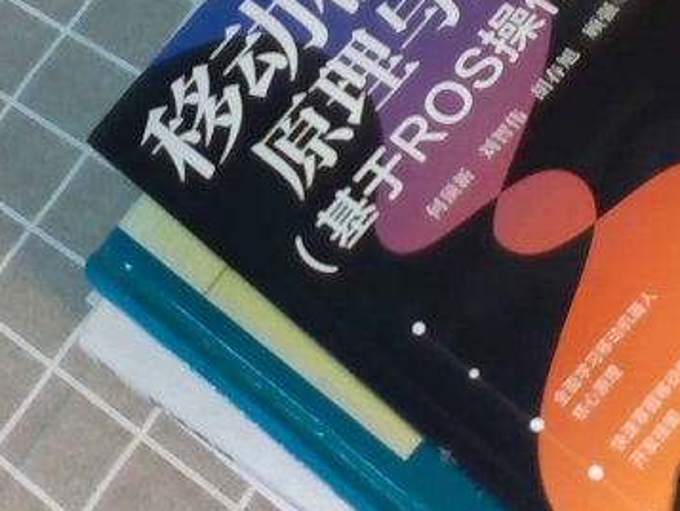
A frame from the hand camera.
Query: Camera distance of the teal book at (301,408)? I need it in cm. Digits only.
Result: 31.3
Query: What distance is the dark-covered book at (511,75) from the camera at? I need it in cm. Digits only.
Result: 30.9
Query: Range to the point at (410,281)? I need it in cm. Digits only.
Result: 29.8
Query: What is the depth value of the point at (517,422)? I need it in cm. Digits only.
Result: 28.0
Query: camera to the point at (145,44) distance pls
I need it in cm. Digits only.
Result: 45.9
